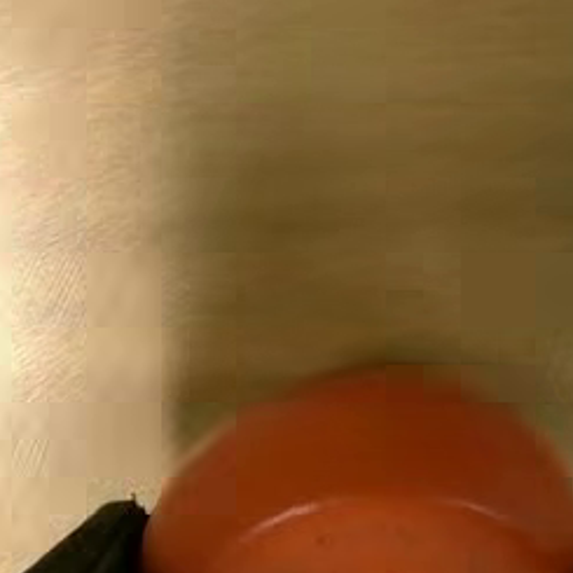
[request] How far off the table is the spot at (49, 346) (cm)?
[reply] Roughly 0.0 cm
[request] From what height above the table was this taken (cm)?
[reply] Roughly 8.7 cm
